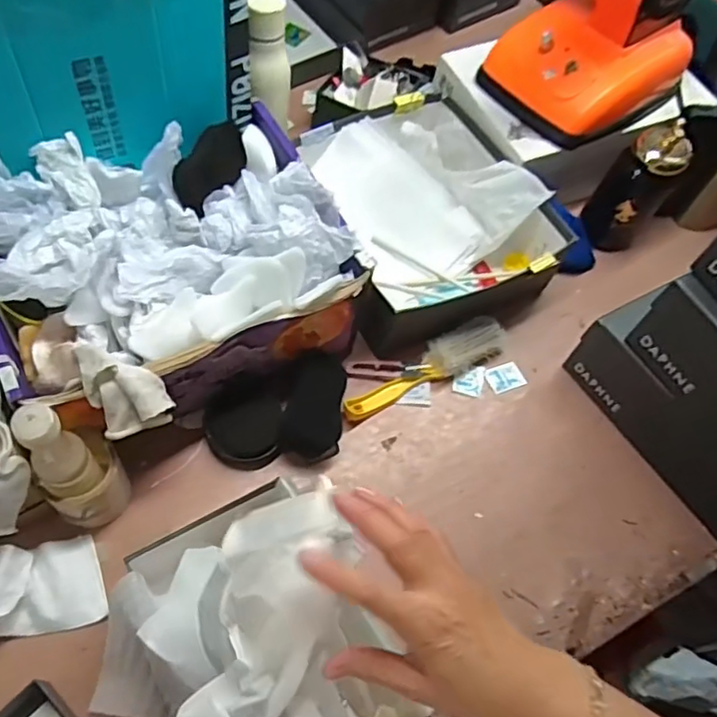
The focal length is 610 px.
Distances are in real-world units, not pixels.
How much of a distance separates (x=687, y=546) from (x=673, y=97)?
22.52 inches

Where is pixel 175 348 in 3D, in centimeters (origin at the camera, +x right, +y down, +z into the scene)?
(-19.0, -0.7, 61.2)

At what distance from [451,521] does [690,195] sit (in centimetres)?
56.8

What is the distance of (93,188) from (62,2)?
0.548 feet

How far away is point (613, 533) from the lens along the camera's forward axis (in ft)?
2.366

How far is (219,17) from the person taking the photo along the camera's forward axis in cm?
68.4

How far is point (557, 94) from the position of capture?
86.3 centimetres

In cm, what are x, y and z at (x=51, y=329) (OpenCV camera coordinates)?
(-33.0, -3.1, 61.6)

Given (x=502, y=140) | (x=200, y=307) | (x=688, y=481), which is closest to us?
(x=200, y=307)

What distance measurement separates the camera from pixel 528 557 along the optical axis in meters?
0.693

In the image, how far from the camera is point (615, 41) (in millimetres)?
846

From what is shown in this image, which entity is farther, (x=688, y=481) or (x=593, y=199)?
(x=593, y=199)

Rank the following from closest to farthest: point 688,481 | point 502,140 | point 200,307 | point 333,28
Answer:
point 200,307
point 688,481
point 502,140
point 333,28

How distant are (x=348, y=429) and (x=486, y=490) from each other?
174 mm

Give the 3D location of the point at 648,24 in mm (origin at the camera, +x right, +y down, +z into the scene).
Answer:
(312, -361, 839)

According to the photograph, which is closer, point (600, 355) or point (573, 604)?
point (573, 604)

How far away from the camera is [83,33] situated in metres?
0.613

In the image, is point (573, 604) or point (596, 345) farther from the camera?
point (596, 345)

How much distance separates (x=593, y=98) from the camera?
0.860 m

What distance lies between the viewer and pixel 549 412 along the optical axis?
0.796 m

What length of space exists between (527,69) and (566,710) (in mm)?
768

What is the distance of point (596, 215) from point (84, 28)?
66.5 cm

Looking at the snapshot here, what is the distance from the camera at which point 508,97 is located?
895mm
